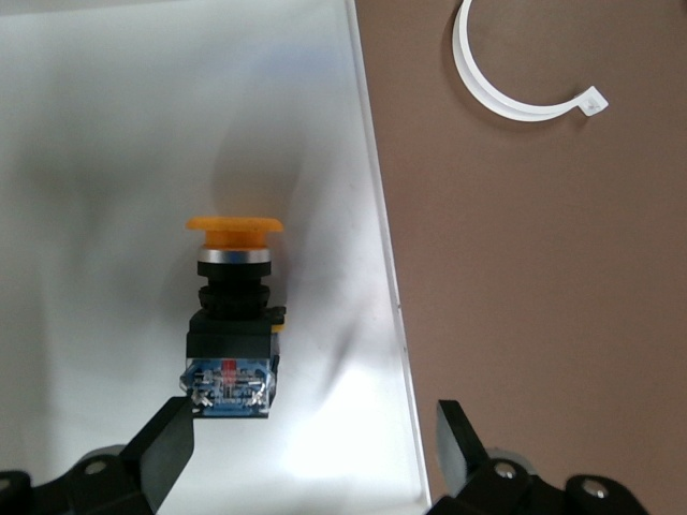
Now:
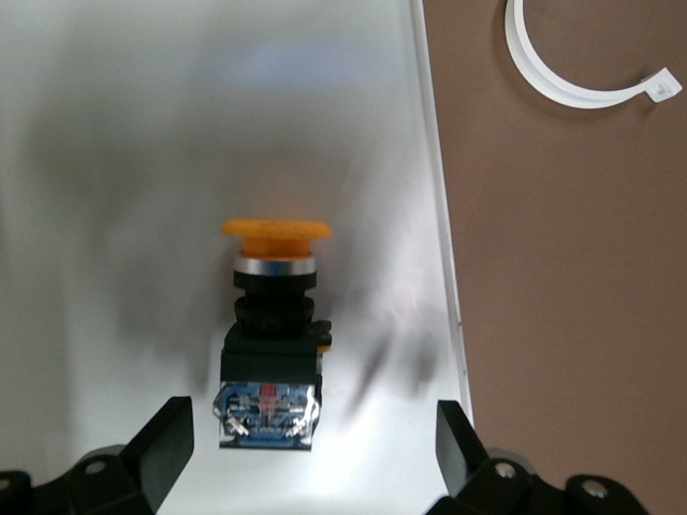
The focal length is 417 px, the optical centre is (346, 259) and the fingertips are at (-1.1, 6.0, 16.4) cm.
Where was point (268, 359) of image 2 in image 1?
[228, 337]
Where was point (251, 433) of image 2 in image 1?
[215, 404]
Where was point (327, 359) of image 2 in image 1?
[283, 341]
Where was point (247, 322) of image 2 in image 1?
[209, 306]
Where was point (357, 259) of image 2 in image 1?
[309, 252]
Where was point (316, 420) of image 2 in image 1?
[273, 392]
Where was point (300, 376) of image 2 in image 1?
[257, 352]
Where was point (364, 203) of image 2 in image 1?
[314, 202]
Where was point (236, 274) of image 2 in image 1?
[199, 263]
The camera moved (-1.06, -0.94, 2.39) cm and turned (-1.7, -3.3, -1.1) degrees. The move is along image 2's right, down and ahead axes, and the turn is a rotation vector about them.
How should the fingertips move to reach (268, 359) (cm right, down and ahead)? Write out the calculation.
Match in image 1: (228, 337)
Lens distortion: small
Corrected for the turn = (228, 337) rotated by (1.7, 3.3, 1.1) degrees = (253, 321)
Parallax in y = 321 - 359 = -38 px
Pixels from centre = 321 - 259 = 62 px
Depth = (focal length * move down - pixels from centre * move ahead) / parallax = (417 * (-0.94) - 62 * 2.39) / (-38) = (-391.98 - 148.18) / (-38) = -540.16 / (-38) = 14.2 cm
Right of the camera = (x - centre x) * depth / focal length = (268 - 346) * 14.2 / 417 = -2.7 cm
Down from the camera = (y - centre y) * depth / focal length = (359 - 259) * 14.2 / 417 = 3.4 cm
Offset = (right, down, depth) - fingertips = (-2.7, 3.4, 14.2) - (-1.1, 6.0, 16.4) = (-1.6, -2.6, -2.2) cm
Would the fingertips close on that exact spot? no
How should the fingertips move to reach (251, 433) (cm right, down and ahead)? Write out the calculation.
Match in image 1: (215, 404)
Lens distortion: small
Corrected for the turn = (215, 404) rotated by (1.7, 3.3, 1.1) degrees = (240, 386)
Parallax in y = 386 - 433 = -47 px
Pixels from centre = 386 - 259 = 127 px
Depth = (focal length * move down - pixels from centre * move ahead) / parallax = (417 * (-0.94) - 127 * 2.39) / (-47) = (-391.98 - 303.53) / (-47) = -695.51 / (-47) = 14.8 cm
Right of the camera = (x - centre x) * depth / focal length = (251 - 346) * 14.8 / 417 = -3.4 cm
Down from the camera = (y - centre y) * depth / focal length = (433 - 259) * 14.8 / 417 = 6.2 cm
Offset = (right, down, depth) - fingertips = (-3.4, 6.2, 14.8) - (-1.1, 6.0, 16.4) = (-2.3, 0.2, -1.6) cm
Would the fingertips close on that exact spot? maybe
